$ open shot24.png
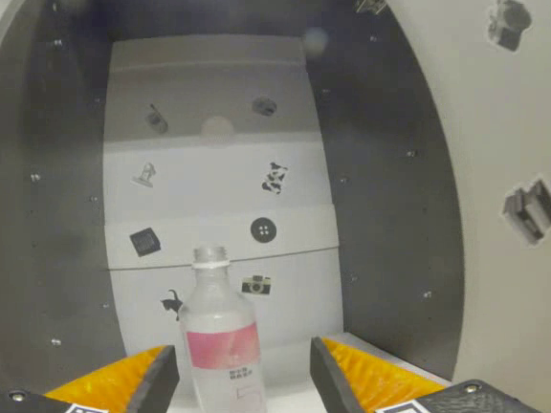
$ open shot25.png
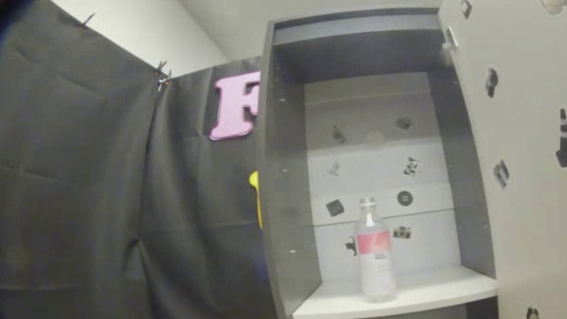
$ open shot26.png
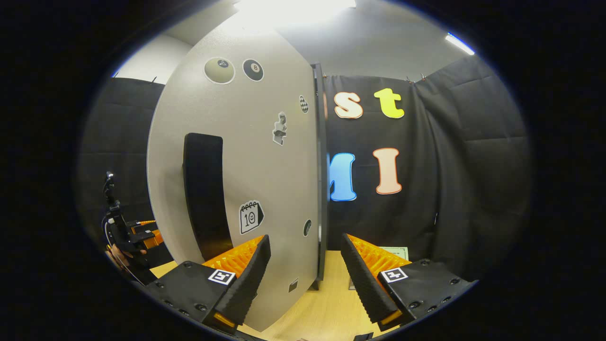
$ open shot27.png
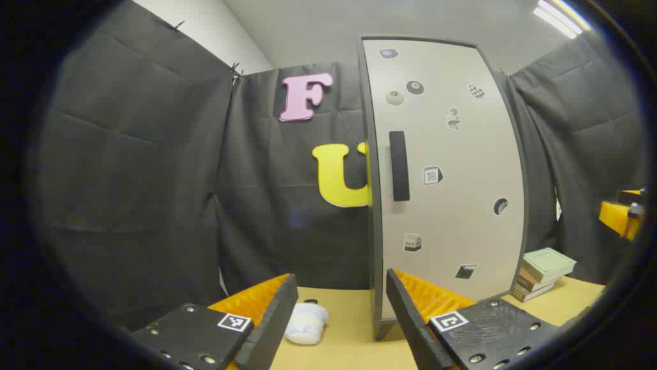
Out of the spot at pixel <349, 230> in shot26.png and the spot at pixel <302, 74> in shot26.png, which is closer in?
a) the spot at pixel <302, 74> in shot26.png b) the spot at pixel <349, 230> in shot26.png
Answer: a
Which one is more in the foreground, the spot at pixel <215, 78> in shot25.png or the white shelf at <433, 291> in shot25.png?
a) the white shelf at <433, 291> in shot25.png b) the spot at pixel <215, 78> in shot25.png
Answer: a
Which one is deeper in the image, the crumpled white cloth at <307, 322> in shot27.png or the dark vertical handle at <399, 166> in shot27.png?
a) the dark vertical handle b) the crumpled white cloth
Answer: b
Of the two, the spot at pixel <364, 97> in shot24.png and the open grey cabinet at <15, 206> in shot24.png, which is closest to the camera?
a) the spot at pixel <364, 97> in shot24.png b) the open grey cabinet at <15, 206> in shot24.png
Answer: b
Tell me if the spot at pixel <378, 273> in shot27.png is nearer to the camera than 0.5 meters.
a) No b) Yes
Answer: b
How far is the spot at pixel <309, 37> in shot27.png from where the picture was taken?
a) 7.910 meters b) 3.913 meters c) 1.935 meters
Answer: c
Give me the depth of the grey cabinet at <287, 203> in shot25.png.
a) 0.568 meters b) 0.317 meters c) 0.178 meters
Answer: a
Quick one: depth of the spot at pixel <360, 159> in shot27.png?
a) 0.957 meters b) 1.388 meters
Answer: a
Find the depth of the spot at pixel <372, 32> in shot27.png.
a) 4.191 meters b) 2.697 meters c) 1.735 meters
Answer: c
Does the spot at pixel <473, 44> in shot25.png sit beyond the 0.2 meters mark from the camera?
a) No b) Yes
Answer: b
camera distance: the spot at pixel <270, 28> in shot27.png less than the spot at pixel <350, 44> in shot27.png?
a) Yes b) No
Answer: a
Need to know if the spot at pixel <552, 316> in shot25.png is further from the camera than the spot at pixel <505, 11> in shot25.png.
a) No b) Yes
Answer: a
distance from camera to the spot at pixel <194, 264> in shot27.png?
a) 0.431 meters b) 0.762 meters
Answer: b
